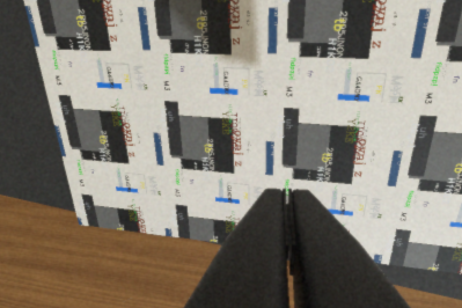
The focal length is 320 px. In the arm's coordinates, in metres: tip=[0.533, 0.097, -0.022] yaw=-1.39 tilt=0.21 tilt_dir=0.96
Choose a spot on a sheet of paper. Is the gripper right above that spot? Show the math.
Sheet of paper: pixel (331, 51)
Spot straight below the gripper: (296, 154)
Gap right in the picture: about 0.013 m
Gap up in the picture: about 0.057 m
Picture right, in the arm's axes = (cos(yaw), sin(yaw)) = (cos(-1.39), sin(-1.39)) = (0.180, -0.984)
Picture up, in the arm's axes = (-sin(yaw), cos(yaw)) = (0.984, 0.180)
Move = gap right * picture right + gap up * picture up = 0.013 * (0.180, -0.984) + 0.057 * (0.984, 0.180) = (0.058, -0.003) m
Target = tip + move = (0.533, 0.097) + (0.058, -0.003) = (0.591, 0.094) m
Distance to move = sqrt(0.058^2 + (-0.003)^2) = 0.058 m
Lined up (within 0.02 m)? 0.058 >= 0.02, so no
